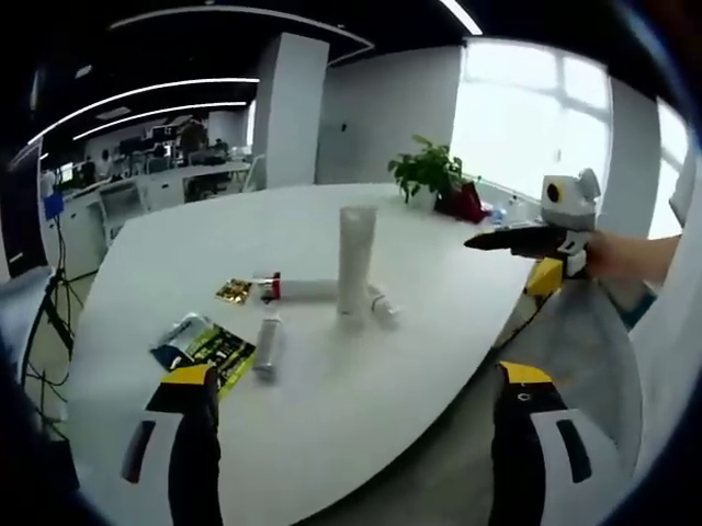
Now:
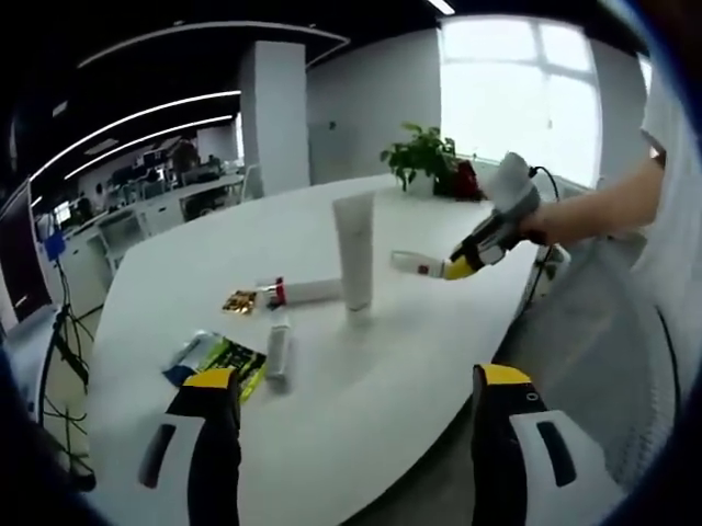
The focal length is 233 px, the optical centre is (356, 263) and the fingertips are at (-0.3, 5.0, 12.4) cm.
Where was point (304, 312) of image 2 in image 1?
[296, 309]
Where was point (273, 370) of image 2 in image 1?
[261, 361]
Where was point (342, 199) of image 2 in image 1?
[351, 207]
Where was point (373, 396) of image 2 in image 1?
[356, 396]
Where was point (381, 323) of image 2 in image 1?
[370, 329]
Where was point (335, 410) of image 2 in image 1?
[319, 405]
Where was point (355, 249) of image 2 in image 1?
[356, 255]
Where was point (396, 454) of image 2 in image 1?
[372, 453]
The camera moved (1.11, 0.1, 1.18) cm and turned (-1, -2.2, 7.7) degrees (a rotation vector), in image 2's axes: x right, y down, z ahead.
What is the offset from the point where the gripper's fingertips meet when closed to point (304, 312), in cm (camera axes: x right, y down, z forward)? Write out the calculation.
Same point in image 1: (296, 309)
Lens distortion: small
Corrected for the turn = (296, 309) rotated by (1, 2.2, -7.7) degrees = (312, 311)
Disparity in x = 312 - 304 = 8 px, too small to triangulate
Depth ≈ 37.1 cm
Right of the camera ≈ -8.5 cm
Down from the camera ≈ 8.2 cm
From the fingertips = (right, down, depth) - fingertips = (-8.5, 8.2, 37.1) - (-0.3, 5.0, 12.4) = (-8.2, 3.2, 24.7) cm
Between the fingers? no
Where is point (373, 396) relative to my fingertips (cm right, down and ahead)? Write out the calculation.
Same point in image 1: (356, 396)
Lens distortion: too large to triangulate
Depth ≈ 23.8 cm
Right of the camera ≈ 2.0 cm
Down from the camera ≈ 15.4 cm
From the fingertips = (right, down, depth) - fingertips = (2.0, 15.4, 23.8) - (-0.3, 5.0, 12.4) = (2.3, 10.4, 11.4) cm
Between the fingers? no
